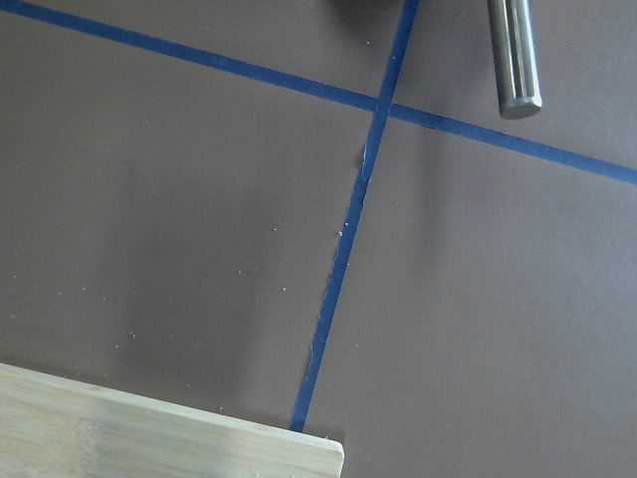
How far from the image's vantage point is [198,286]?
32.9cm

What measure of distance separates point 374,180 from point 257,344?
0.14 meters

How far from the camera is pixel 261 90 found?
0.33 meters

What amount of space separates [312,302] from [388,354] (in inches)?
2.63

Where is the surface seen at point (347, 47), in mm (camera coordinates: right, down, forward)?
(20, -137, 330)

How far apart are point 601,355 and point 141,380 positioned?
1.095 feet

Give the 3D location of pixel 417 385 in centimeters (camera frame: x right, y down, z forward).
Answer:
(7.1, 10.7, 33.2)

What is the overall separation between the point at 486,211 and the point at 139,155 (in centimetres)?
25.2

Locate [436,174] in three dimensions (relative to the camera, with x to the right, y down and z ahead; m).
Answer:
(0.084, -0.045, 0.332)

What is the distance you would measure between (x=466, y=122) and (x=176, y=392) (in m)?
0.28

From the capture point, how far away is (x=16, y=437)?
0.31 m

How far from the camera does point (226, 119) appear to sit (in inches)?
12.93

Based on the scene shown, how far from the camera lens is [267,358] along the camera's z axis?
12.98 inches

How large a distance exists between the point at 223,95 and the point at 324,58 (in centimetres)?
7.7

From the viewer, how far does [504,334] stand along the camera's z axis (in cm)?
33.4

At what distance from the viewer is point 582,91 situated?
33.5cm

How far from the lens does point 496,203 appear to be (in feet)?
1.09

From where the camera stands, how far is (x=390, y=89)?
33.1 centimetres
